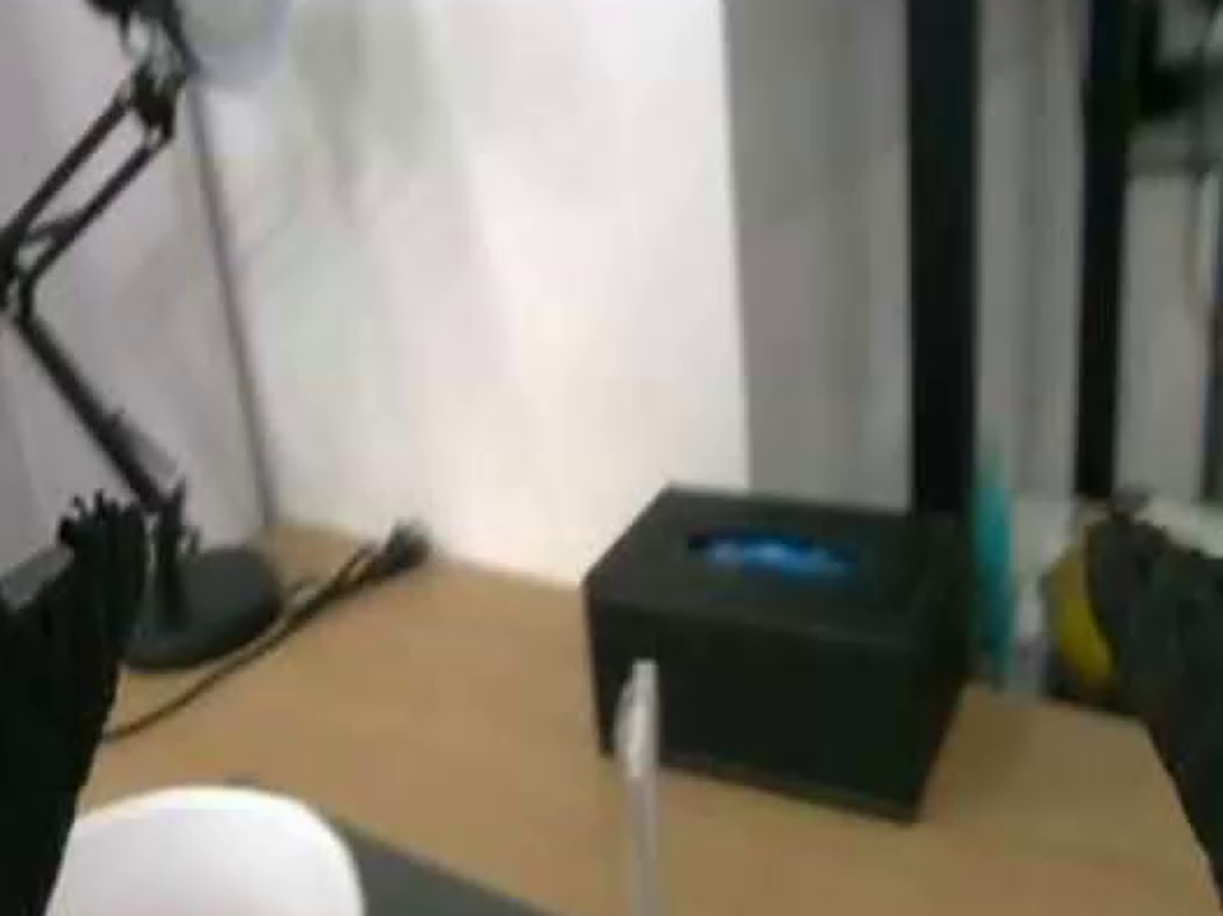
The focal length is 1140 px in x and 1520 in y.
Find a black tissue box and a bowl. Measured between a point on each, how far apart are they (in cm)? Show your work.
Black tissue box: pixel (803, 628), depth ~ 62.6 cm
Bowl: pixel (184, 877), depth ~ 56.5 cm
Gap in the image plane ~ 33.3 cm
Depth gap = 62.6 - 56.5 = 6.1 cm
Straight-line distance = sqrt(gap in the image plane**2 + depth gap**2) = sqrt(33.3**2 + 6.1**2) = 33.9 cm
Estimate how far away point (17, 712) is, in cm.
9.6
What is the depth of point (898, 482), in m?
0.914
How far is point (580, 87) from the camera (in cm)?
74.0
